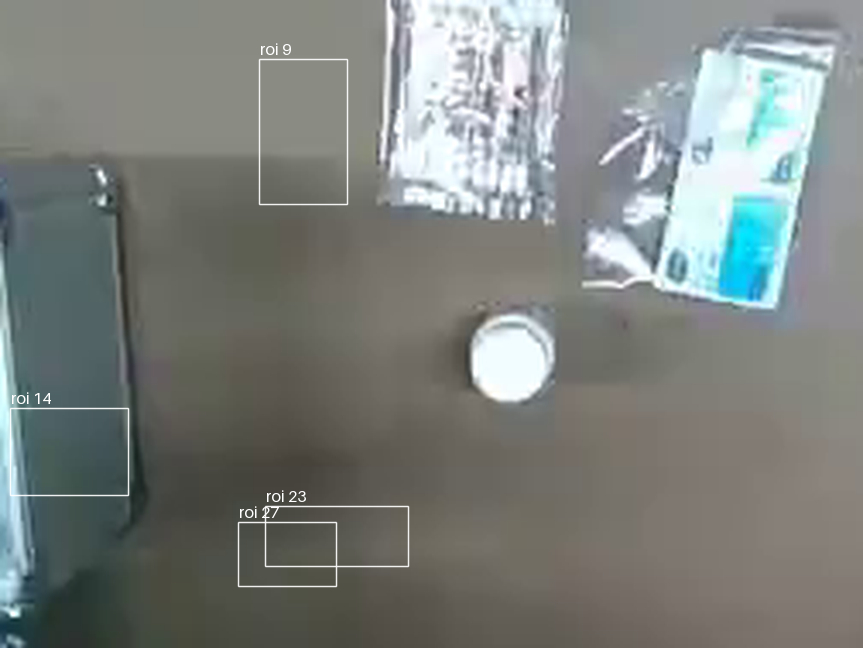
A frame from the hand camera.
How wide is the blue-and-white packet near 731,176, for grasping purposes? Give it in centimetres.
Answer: about 7.9 cm
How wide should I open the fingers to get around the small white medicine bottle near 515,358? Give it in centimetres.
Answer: about 3.4 cm
